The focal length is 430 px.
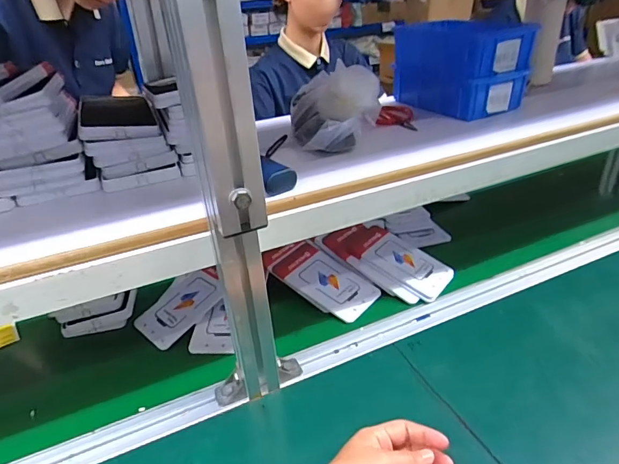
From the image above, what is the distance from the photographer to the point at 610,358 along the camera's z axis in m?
0.531

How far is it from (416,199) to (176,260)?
29.6 cm

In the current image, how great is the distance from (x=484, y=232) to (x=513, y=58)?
577mm

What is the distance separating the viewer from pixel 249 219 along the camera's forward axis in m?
0.353

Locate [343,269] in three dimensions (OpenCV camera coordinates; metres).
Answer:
(0.054, 0.060, 0.687)

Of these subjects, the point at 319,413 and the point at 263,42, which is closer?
the point at 319,413

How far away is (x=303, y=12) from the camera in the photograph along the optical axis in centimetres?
115.4

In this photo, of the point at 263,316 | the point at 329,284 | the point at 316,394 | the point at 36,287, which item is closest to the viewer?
the point at 36,287

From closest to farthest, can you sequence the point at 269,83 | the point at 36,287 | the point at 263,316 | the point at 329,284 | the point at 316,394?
1. the point at 36,287
2. the point at 263,316
3. the point at 316,394
4. the point at 329,284
5. the point at 269,83

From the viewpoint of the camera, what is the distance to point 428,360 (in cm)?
53.8

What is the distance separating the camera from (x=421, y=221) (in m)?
0.813

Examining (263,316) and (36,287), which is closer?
(36,287)

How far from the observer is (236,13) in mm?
280

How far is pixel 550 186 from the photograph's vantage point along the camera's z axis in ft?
3.327

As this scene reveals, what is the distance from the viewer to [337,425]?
0.478 metres

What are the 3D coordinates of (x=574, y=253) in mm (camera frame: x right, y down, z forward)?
(439, 35, 710)

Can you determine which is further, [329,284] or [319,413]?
[329,284]

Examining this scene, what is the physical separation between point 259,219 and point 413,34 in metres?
0.495

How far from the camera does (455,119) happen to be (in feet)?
2.132

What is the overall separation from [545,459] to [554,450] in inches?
0.69

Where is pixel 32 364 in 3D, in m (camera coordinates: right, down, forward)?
(-0.507, 0.243, 0.786)

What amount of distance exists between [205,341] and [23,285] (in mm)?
257

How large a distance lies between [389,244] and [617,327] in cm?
33.6
